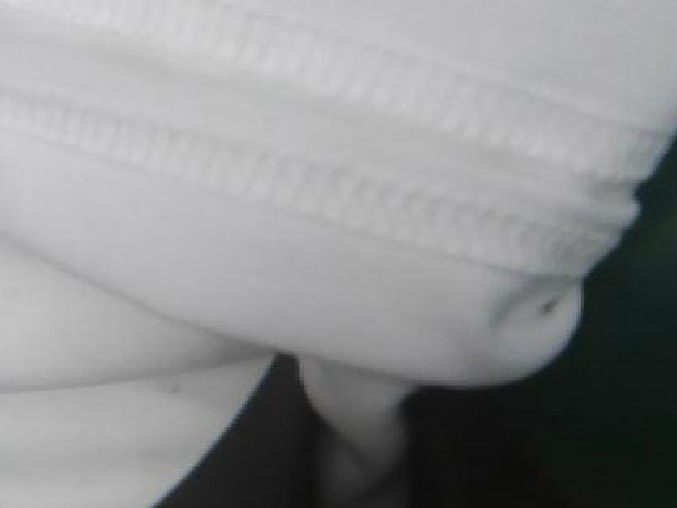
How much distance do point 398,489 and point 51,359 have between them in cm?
5.3

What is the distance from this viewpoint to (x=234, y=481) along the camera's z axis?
0.275 feet

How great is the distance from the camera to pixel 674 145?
3.89 inches

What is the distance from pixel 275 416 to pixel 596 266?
47mm

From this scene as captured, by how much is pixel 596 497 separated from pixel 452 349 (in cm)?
3.5

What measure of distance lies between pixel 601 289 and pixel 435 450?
34 mm

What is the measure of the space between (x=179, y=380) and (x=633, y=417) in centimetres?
6.6

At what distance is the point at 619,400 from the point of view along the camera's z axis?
11.0 cm

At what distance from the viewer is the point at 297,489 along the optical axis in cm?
9.0

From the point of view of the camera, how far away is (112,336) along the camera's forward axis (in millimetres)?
116

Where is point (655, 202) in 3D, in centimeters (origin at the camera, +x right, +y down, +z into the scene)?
(4.0, -0.7, 10.2)

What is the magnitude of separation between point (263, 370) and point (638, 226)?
0.190 ft

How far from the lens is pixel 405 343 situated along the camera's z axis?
100mm

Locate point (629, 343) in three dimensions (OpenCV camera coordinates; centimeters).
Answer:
(3.9, 1.2, 10.8)

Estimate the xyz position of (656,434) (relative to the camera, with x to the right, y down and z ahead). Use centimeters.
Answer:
(4.2, 2.4, 10.8)

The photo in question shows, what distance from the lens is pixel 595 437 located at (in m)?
0.113

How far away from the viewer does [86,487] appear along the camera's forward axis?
134mm

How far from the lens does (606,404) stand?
11.1 centimetres
